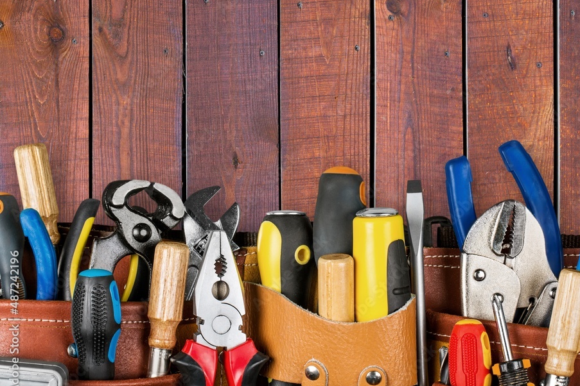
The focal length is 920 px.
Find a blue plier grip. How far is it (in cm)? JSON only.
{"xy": [534, 199], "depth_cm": 83.5}
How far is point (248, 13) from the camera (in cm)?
96.4
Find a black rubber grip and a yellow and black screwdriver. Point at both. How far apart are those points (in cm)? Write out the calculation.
Black rubber grip: pixel (96, 325), depth: about 78.1 cm
Yellow and black screwdriver: pixel (286, 272), depth: about 83.0 cm
Difference across the image: about 16.4 cm
Depth difference = 83.0 - 78.1 = 4.9 cm
Straight-line distance = sqrt(difference across the image^2 + depth difference^2) = sqrt(16.4^2 + 4.9^2) = 17.1 cm
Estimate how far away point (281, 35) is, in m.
0.962
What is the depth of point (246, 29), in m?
0.964
